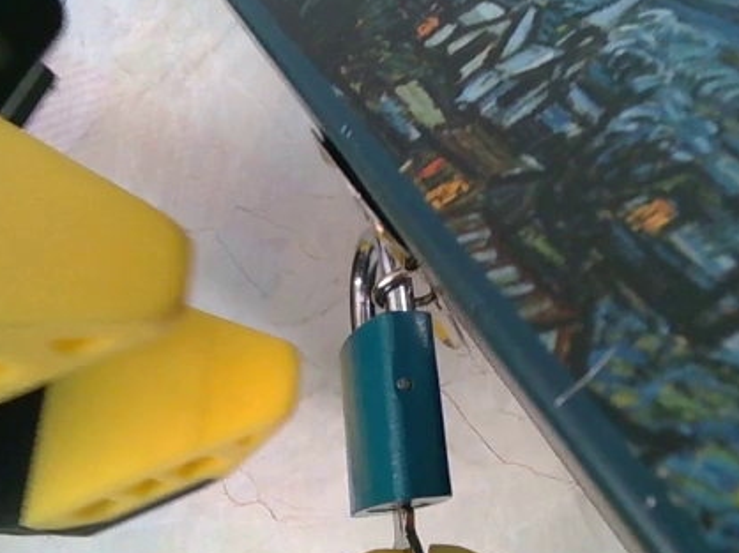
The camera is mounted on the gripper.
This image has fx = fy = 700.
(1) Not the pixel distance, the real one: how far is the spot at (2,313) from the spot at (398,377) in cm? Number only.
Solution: 4.9
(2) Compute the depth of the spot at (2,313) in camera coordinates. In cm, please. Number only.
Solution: 7.9
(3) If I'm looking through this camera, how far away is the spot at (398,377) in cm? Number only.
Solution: 9.6
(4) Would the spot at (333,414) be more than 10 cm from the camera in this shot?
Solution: Yes.
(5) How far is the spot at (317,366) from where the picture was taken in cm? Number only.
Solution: 23.5
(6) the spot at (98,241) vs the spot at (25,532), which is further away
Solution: spot at (25,532)
